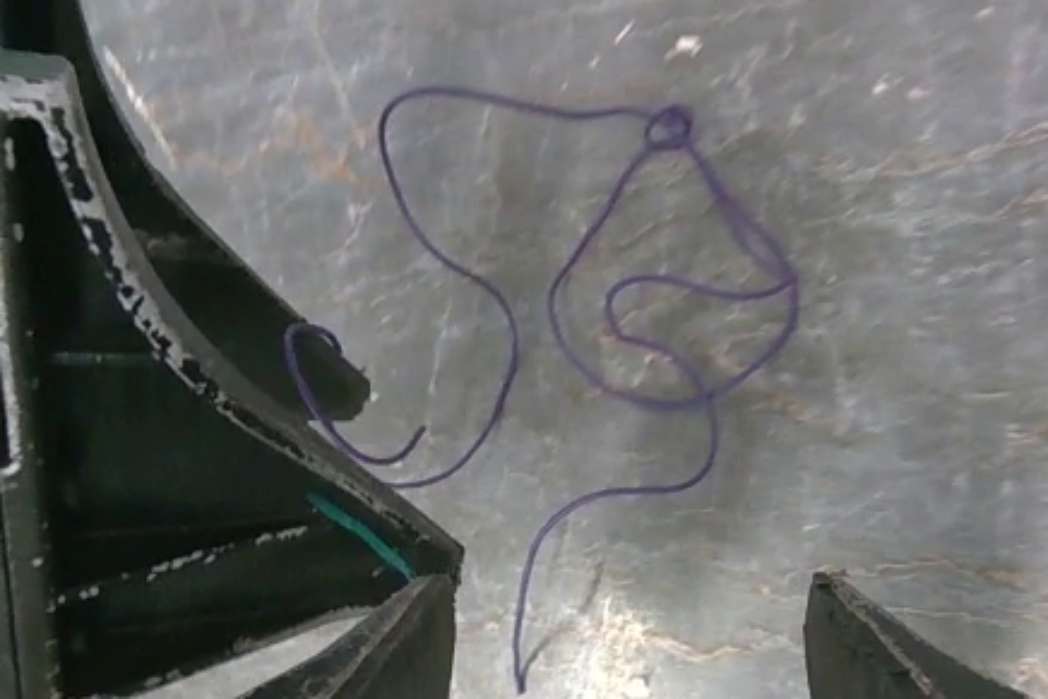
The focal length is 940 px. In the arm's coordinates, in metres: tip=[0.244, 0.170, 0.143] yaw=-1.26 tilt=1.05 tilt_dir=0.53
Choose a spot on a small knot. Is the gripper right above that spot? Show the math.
Small knot: at (669, 133)
Where the gripper would land: (786, 605)
Gap right in the picture: about -0.032 m
Gap up in the picture: about 0.148 m
Picture right, in the arm's axes = (cos(yaw), sin(yaw)) = (cos(-1.26), sin(-1.26)) = (0.306, -0.952)
Picture up, in the arm's axes = (-sin(yaw), cos(yaw)) = (0.952, 0.306)
Move = gap right * picture right + gap up * picture up = -0.032 * (0.306, -0.952) + 0.148 * (0.952, 0.306) = (0.131, 0.076) m
Goal = tip + move = (0.244, 0.170) + (0.131, 0.076) = (0.375, 0.246) m
Length of the move = sqrt(0.131^2 + 0.076^2) = 0.151 m
Lined up (within 0.02 m)? 0.151 >= 0.02, so no
